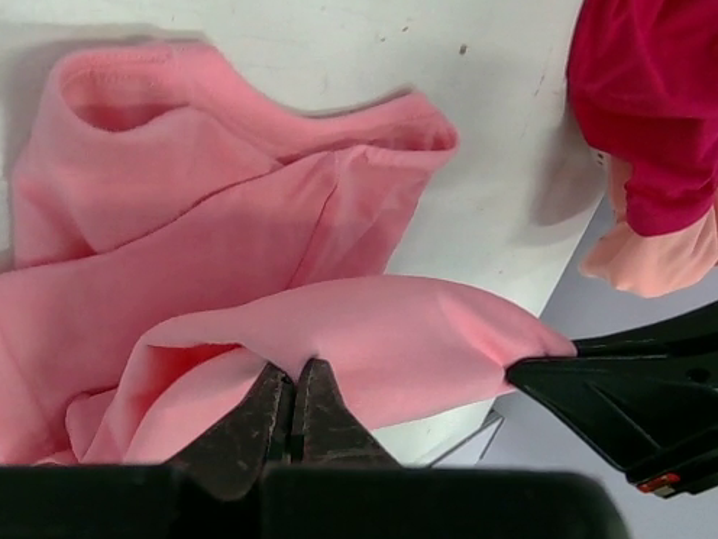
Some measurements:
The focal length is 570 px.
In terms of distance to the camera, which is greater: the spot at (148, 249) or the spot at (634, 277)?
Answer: spot at (634, 277)
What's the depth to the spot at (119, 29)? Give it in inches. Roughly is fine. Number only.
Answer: 7
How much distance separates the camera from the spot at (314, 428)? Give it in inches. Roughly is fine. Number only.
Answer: 4
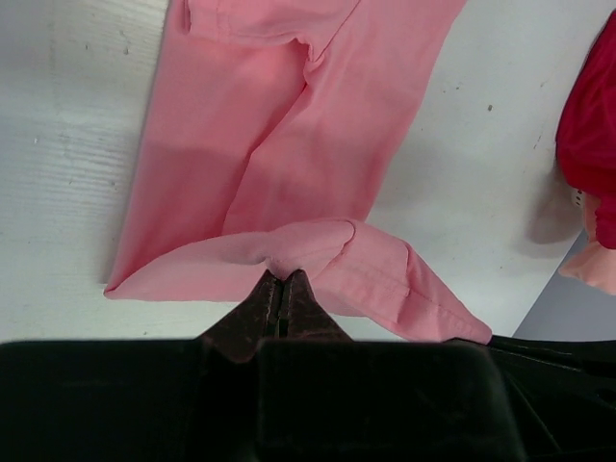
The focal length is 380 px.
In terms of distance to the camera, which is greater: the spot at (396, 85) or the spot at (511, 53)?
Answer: spot at (511, 53)
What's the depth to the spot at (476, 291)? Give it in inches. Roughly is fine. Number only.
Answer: 21
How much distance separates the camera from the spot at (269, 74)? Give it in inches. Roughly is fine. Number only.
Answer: 9
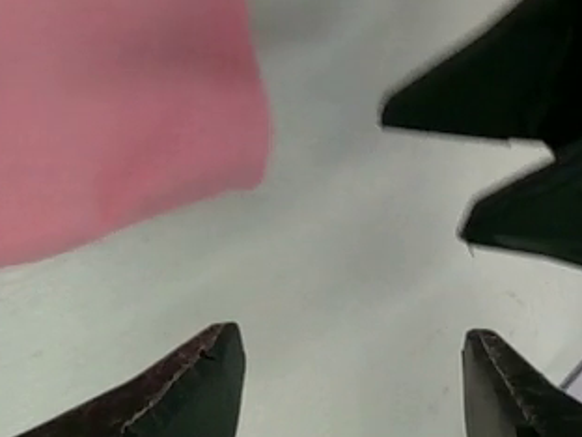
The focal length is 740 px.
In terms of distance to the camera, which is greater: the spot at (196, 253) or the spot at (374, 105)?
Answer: spot at (374, 105)
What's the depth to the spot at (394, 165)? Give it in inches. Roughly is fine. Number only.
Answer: 16
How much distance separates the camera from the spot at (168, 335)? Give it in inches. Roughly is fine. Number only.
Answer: 12
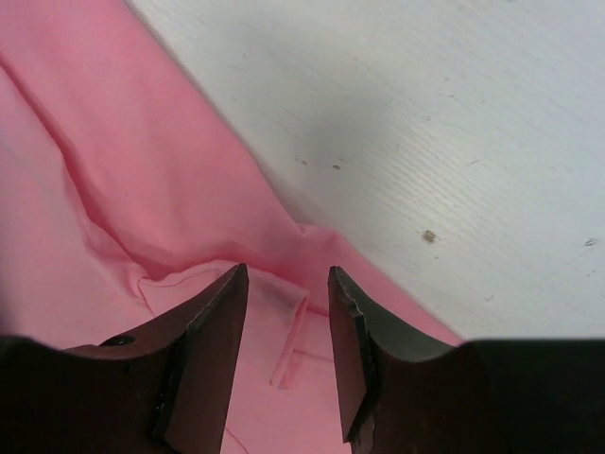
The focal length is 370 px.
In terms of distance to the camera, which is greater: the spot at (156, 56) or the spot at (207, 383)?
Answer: spot at (156, 56)
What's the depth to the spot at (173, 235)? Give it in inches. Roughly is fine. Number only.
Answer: 7
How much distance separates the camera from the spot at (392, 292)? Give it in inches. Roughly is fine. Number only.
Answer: 7
